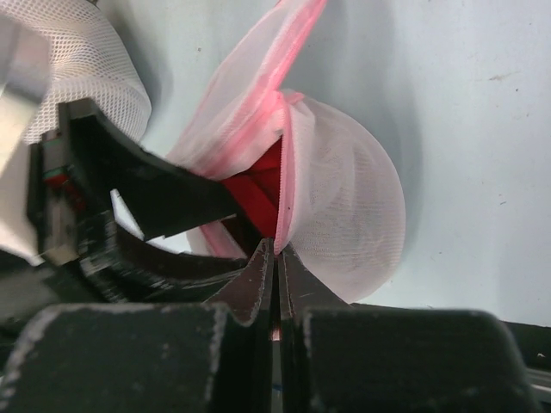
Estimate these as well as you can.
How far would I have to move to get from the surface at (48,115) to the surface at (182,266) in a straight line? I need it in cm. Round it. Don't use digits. twenty-four centimetres
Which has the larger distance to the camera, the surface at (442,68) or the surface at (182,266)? the surface at (442,68)
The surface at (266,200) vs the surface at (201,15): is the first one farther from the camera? no
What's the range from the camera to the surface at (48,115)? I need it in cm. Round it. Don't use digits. twenty-nine centimetres
